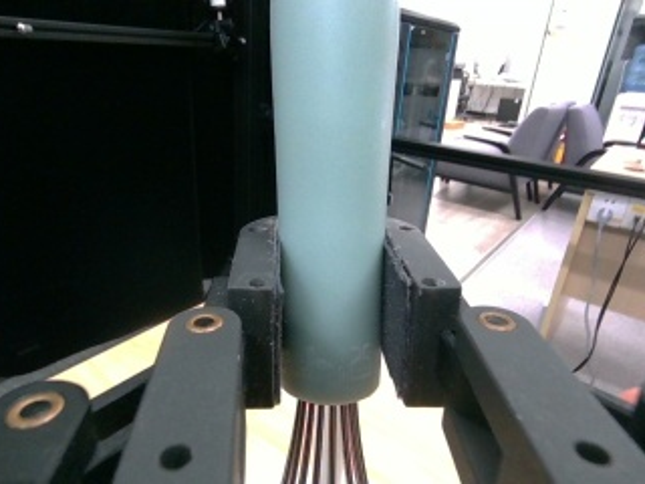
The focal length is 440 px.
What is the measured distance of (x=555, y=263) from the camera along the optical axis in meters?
2.483

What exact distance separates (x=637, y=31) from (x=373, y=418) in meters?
4.875

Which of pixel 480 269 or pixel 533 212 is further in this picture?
pixel 533 212

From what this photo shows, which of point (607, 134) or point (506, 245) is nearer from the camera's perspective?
point (506, 245)

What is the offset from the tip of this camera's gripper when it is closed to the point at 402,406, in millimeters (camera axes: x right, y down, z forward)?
(85, 176, 378)

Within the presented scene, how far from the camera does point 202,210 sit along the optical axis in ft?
4.884

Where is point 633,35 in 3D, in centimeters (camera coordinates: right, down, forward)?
(274.8, -182.8, 398.3)

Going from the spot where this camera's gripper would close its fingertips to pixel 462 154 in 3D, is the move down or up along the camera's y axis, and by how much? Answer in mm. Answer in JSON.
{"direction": "up", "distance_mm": 226}

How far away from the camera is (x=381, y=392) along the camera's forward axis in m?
0.508

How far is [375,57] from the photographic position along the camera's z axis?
0.078 meters

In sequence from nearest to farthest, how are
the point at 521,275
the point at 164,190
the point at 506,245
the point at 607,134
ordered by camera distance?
the point at 164,190 → the point at 521,275 → the point at 506,245 → the point at 607,134

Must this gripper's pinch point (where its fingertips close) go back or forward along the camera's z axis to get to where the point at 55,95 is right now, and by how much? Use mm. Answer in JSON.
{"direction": "forward", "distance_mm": 895}

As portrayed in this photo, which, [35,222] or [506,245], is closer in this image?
[35,222]

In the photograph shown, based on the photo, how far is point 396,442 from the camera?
0.443 meters

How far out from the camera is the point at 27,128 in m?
0.984

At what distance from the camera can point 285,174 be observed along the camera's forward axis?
0.086 meters

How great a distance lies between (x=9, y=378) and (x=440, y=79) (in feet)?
6.027

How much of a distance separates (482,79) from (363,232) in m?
5.219

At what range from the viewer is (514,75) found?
4573 mm

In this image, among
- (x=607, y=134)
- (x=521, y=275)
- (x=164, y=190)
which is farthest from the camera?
(x=607, y=134)

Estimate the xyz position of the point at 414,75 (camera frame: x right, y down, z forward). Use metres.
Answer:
(0.331, -0.603, 1.602)

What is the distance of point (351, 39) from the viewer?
76mm

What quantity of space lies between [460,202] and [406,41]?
217.3cm

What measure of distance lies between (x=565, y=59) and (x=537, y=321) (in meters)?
3.479

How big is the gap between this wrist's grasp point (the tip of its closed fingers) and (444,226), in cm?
293.6

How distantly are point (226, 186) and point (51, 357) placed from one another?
0.763 meters

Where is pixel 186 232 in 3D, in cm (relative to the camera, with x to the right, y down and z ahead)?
(-46.0, -3.1, 146.1)
